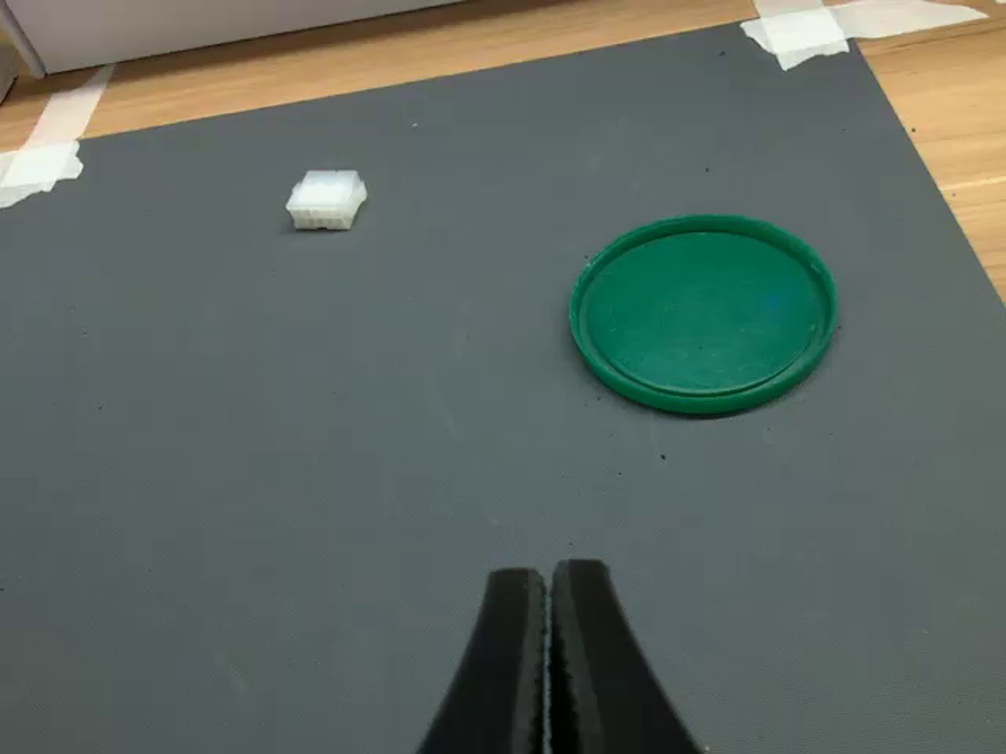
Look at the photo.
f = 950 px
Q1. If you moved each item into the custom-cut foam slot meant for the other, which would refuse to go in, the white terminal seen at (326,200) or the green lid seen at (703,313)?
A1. The green lid

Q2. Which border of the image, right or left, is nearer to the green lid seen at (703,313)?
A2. Right

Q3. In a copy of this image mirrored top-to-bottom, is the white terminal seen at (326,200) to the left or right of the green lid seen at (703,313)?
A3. Left

